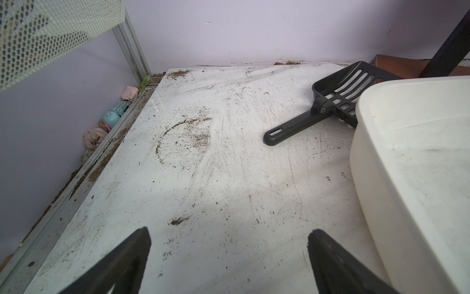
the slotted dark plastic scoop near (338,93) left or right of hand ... right
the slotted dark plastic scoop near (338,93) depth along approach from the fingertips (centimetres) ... 24.5
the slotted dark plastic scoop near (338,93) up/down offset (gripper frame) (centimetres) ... 3.0 up
